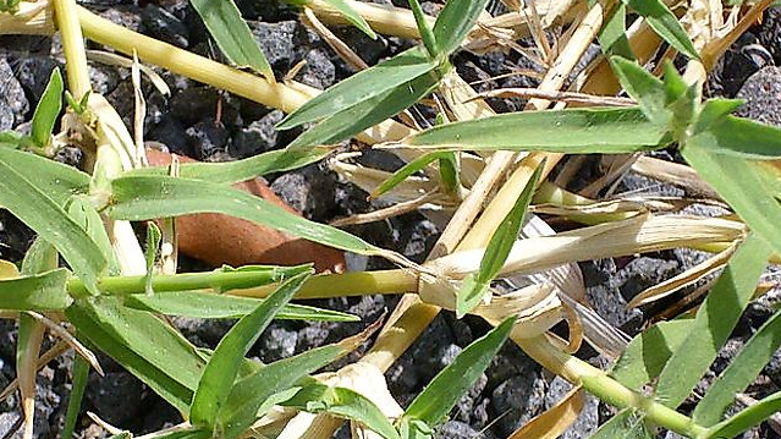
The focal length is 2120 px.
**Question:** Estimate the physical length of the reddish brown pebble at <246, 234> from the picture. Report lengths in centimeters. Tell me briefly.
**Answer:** 2.5 cm, roughly.

